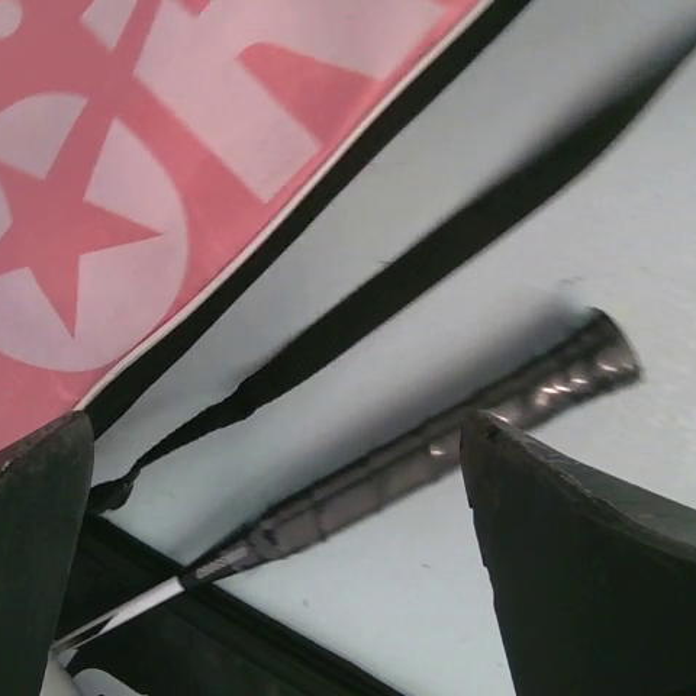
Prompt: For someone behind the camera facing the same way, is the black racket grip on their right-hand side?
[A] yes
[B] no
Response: [A]

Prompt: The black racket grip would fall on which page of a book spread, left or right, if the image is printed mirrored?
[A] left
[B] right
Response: [A]

